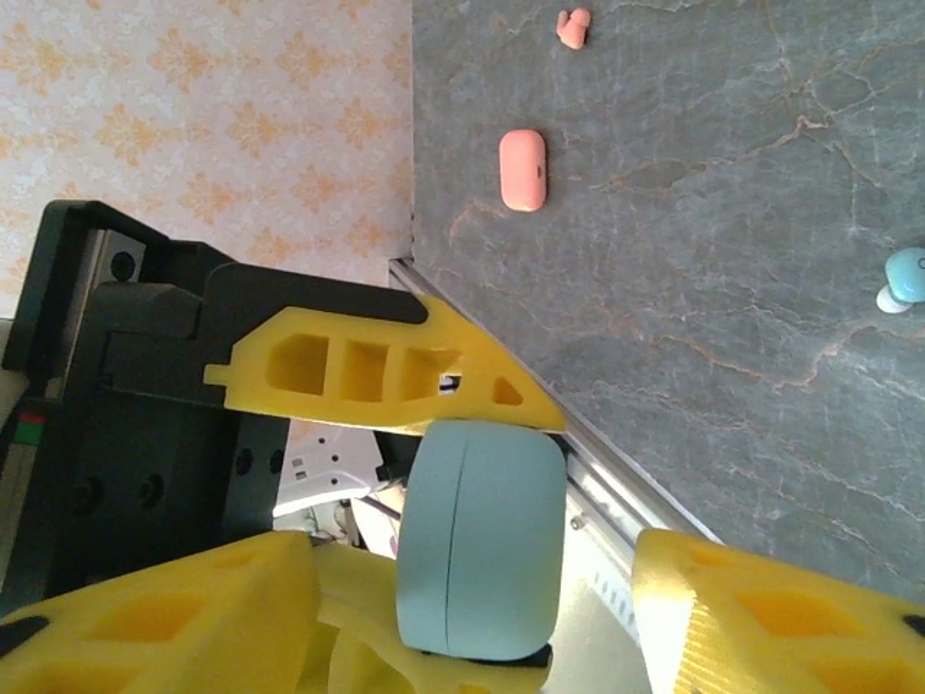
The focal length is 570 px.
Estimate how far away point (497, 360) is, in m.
0.104
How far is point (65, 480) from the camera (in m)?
0.092
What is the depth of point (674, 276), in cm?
33.8
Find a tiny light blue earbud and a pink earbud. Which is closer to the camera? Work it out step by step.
Tiny light blue earbud: pixel (904, 289), depth ≈ 21.9 cm
Pink earbud: pixel (573, 25), depth ≈ 35.0 cm
Compare the depths: 21.9 < 35.0
Answer: tiny light blue earbud
